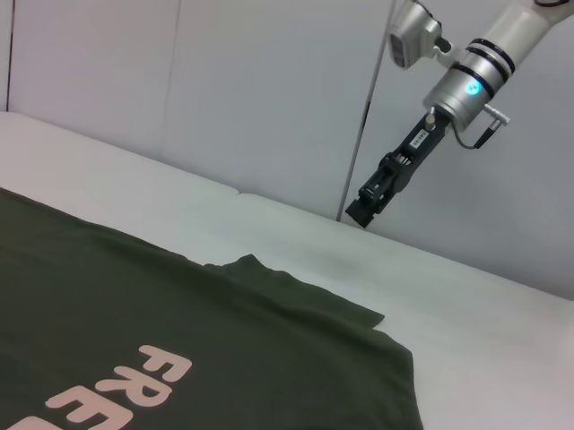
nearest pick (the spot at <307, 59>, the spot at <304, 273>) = spot at <304, 273>
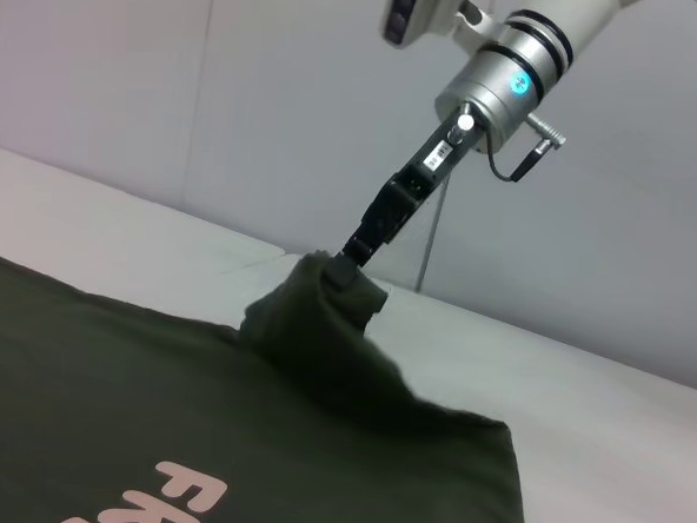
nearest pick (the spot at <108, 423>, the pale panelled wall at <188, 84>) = spot at <108, 423>
